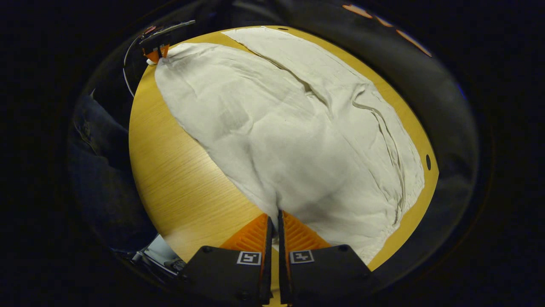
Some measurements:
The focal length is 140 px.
Along the optical axis, the point at (319, 85) lies beyond the point at (322, 190) by 41 mm.
The point at (212, 125) lies at roughly 164 mm from the camera.
The point at (165, 162) and the point at (322, 190) are 226 mm apart.
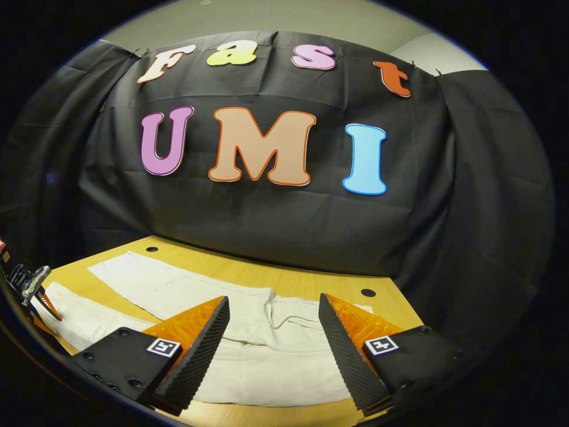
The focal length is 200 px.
The point at (223, 357) lies at roughly 233 mm from the camera.
The point at (227, 185) and the point at (314, 341) are 559 mm apart.
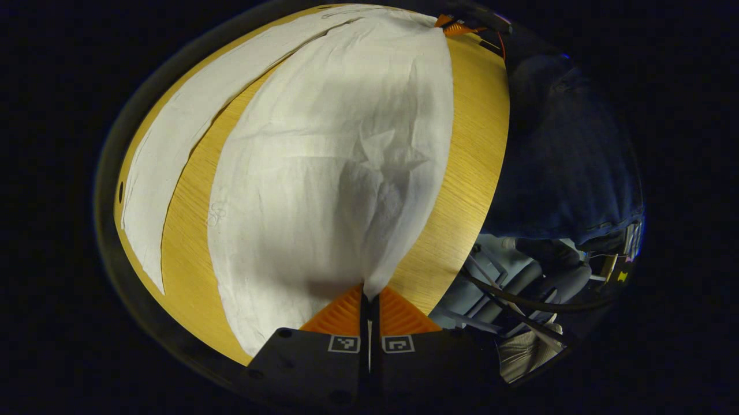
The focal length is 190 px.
The point at (357, 95) lies at roughly 135 mm from the camera.
The point at (237, 141) and the point at (403, 314) are 201 mm apart.
